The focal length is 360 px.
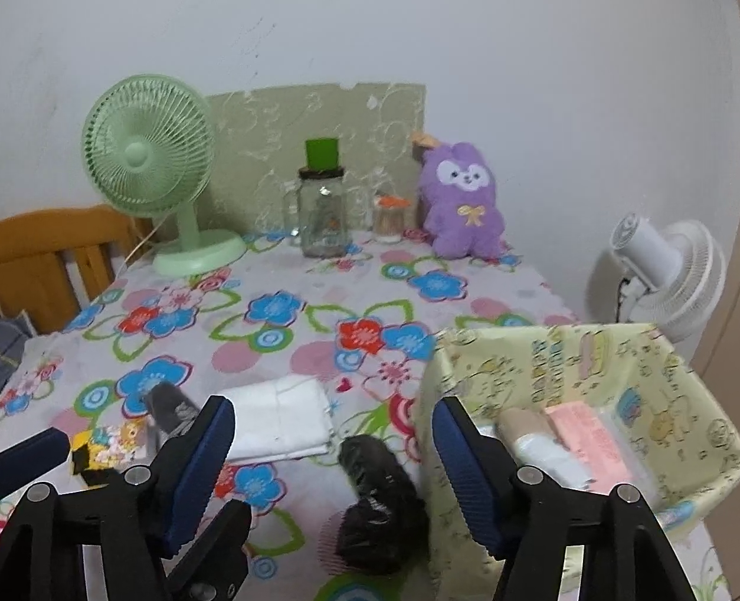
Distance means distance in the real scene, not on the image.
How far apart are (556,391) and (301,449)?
0.648 feet

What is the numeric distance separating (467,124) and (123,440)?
0.70 m

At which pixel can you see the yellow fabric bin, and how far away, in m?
[602,395], 0.254 m

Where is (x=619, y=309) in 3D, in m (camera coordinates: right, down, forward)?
(0.536, 0.016, 0.645)

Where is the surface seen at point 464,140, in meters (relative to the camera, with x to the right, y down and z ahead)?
(0.185, -0.303, 0.628)

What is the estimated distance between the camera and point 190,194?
0.46 meters

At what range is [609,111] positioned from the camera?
0.59 m

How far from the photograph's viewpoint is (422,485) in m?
0.22

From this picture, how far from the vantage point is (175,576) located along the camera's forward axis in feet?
0.21

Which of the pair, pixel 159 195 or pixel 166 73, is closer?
pixel 159 195

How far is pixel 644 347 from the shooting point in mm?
234

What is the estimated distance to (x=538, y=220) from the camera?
70.9 cm

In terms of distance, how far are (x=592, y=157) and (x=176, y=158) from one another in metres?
0.79

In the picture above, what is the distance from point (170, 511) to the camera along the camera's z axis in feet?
0.20

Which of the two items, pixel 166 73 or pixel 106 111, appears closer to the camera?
pixel 106 111

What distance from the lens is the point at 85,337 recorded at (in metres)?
0.38

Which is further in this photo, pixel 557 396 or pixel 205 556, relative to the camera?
pixel 557 396

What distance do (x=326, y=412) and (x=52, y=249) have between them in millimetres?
838
